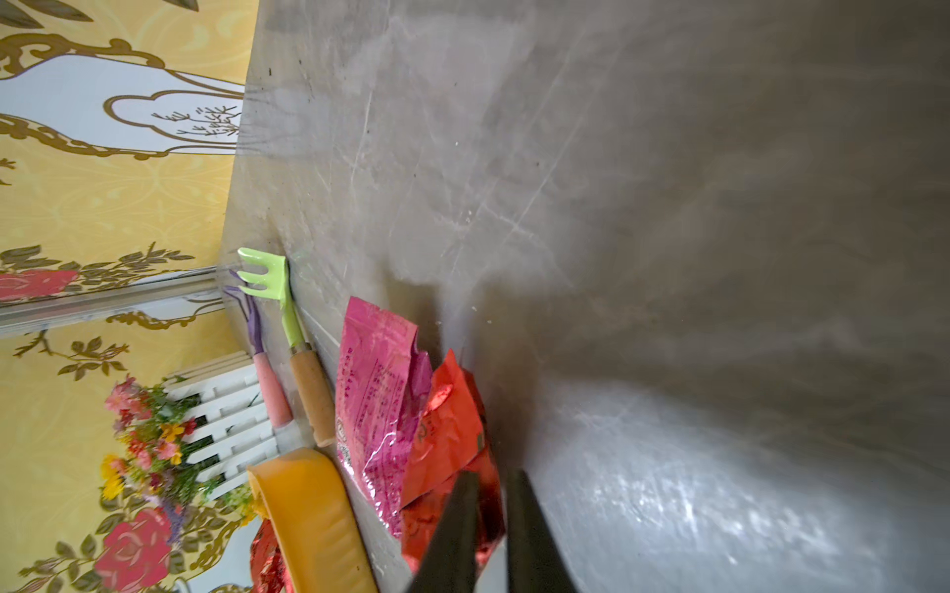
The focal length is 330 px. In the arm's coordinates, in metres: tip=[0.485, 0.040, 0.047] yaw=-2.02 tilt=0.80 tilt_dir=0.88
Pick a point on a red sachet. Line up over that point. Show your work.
Red sachet: at (447, 426)
Going straight down, the gripper lands at: (563, 422)
Gap right in the image ≈ -0.024 m
Gap up in the image ≈ 0.004 m
Image right, in the arm's axes = (cos(yaw), sin(yaw)) = (cos(-2.02), sin(-2.02)) = (-0.434, -0.901)
Image up, in the arm's axes = (-sin(yaw), cos(yaw)) = (0.901, -0.434)
Move = gap right · image right + gap up · image up = -0.024 · (-0.434, -0.901) + 0.004 · (0.901, -0.434) = (0.014, 0.020) m
New position = tip + move = (0.485, 0.040) + (0.014, 0.020) = (0.499, 0.060) m
Length of the move = √(0.014² + 0.020²) = 0.024 m
Lined up before moving (within 0.02 m)? 0.024 ≥ 0.02, so no
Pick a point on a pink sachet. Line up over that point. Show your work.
Pink sachet: at (376, 389)
Going straight down, the gripper lands at: (563, 422)
Gap right in the image ≈ -0.083 m
Gap up in the image ≈ -0.010 m, ignoring height (the point only appears above the landing spot because of the viewpoint)
Image right, in the arm's axes = (cos(yaw), sin(yaw)) = (cos(-2.02), sin(-2.02)) = (-0.434, -0.901)
Image up, in the arm's axes = (-sin(yaw), cos(yaw)) = (0.901, -0.434)
Move = gap right · image right + gap up · image up = -0.083 · (-0.434, -0.901) + (-0.010) · (0.901, -0.434) = (0.027, 0.079) m
New position = tip + move = (0.485, 0.040) + (0.027, 0.079) = (0.512, 0.119) m
Length of the move = √(0.027² + 0.079²) = 0.083 m
Lined up before moving (within 0.02 m)? 0.083 ≥ 0.02, so no
